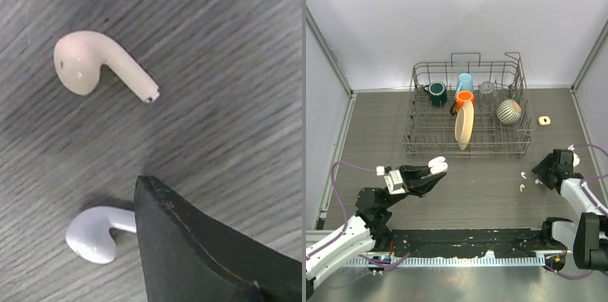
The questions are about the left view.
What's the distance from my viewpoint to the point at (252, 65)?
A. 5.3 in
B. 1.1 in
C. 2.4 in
A
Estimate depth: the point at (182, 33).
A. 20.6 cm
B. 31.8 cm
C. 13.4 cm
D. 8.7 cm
C
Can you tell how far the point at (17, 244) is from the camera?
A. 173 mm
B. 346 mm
A
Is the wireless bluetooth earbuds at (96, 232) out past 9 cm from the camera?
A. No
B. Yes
B
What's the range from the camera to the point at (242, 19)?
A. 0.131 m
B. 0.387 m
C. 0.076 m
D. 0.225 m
A
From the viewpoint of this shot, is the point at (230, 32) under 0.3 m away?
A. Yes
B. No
A
